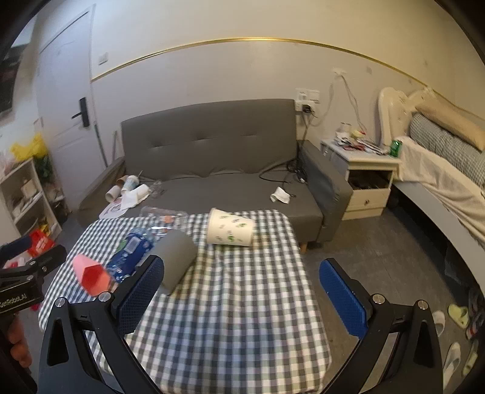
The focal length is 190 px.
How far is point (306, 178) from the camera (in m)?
1.001
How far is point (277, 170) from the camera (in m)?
1.129
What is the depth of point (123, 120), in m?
1.060
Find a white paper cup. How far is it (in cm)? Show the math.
Pixel: (226, 229)
Edge pixels: (207, 225), (252, 232)
Size in the image = √((252 - 207)² + (232 - 225)²) = 46 px
True size ≈ 8.3 cm
Distance from the camera = focal length × true size / size in the image = 190 × 8.3 / 46 = 34.3 cm
